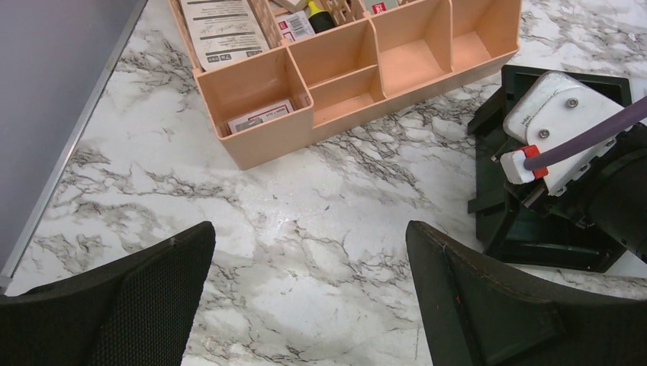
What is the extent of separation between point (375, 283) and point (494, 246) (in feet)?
0.377

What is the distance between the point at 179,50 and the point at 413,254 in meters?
0.367

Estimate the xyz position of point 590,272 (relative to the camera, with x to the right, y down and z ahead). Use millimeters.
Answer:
(275, 89, 341)

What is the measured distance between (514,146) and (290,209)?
0.214 metres

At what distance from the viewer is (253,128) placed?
0.269 meters

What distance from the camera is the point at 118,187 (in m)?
0.340

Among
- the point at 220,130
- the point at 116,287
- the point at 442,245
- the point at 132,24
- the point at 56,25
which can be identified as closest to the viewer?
the point at 116,287

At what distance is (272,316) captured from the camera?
1.041ft

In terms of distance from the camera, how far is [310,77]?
0.341m

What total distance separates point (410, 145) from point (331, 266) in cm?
15.7

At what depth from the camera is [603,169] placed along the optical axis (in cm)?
21.7

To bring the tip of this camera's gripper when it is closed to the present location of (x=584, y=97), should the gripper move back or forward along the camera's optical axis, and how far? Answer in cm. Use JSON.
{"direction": "forward", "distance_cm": 2.4}

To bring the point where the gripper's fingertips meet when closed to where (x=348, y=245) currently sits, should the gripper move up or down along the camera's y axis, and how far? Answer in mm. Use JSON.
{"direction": "down", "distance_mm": 40}

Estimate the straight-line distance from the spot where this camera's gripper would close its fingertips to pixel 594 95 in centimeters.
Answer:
16.4

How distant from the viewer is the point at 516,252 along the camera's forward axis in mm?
302

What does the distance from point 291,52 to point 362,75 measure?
7.7 centimetres

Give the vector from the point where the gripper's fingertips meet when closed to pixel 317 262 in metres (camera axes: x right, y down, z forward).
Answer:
(-0.002, 0.057, 0.182)

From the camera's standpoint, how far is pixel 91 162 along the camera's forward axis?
1.129 feet

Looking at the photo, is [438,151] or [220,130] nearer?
[220,130]

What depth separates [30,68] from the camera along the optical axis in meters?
0.315

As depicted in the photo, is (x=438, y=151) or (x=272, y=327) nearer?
(x=272, y=327)

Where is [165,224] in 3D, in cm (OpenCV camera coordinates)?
(-16.3, 3.8, 33.3)

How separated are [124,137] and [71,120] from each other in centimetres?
7.7

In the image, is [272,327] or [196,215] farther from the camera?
[196,215]

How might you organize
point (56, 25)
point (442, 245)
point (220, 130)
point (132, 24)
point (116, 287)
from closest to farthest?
point (116, 287) → point (442, 245) → point (220, 130) → point (56, 25) → point (132, 24)

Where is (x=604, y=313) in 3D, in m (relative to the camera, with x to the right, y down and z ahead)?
(0.039, 0.018, 0.046)

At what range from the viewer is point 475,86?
386mm
